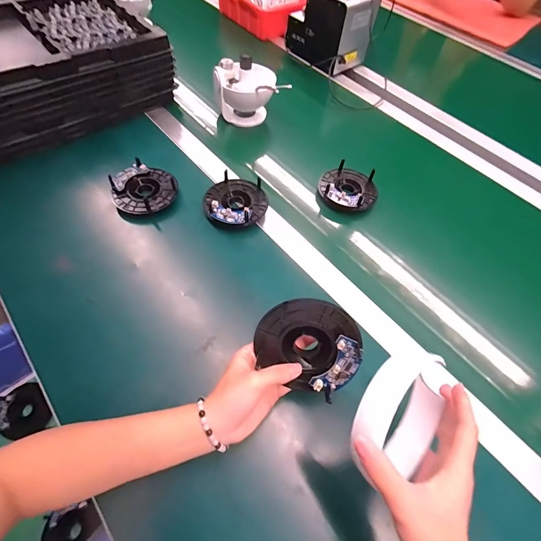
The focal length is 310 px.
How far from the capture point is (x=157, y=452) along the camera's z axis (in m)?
0.294

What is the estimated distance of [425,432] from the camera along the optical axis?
0.292 metres

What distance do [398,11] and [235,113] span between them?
0.891 metres

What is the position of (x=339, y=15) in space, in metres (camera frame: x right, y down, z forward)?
(0.152, -0.560, 0.679)

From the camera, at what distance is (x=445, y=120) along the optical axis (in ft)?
2.383

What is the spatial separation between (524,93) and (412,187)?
655 mm

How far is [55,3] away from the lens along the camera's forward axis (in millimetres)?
593

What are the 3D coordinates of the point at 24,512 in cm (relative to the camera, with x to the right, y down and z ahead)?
(-20.6, 20.3, 25.9)

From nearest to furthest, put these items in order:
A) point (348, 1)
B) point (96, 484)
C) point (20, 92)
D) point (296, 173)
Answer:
point (96, 484), point (20, 92), point (348, 1), point (296, 173)

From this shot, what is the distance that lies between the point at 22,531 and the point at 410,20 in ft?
5.607

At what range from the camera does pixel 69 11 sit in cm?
59.5

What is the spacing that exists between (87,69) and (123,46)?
78 mm

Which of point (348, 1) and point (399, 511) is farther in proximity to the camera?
point (348, 1)

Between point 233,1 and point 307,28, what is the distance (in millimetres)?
274

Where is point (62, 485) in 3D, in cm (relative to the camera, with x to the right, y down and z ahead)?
(-18.5, 19.1, 27.5)

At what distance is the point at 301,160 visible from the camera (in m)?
1.038

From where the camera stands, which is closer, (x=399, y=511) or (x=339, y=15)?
(x=399, y=511)

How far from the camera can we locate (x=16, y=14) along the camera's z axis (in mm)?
569

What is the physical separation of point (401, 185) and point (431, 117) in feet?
1.178

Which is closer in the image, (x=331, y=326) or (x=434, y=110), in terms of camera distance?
(x=331, y=326)

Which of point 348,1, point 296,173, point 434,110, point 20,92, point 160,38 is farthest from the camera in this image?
point 296,173

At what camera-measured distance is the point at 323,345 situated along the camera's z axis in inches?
11.97

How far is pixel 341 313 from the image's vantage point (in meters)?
0.294
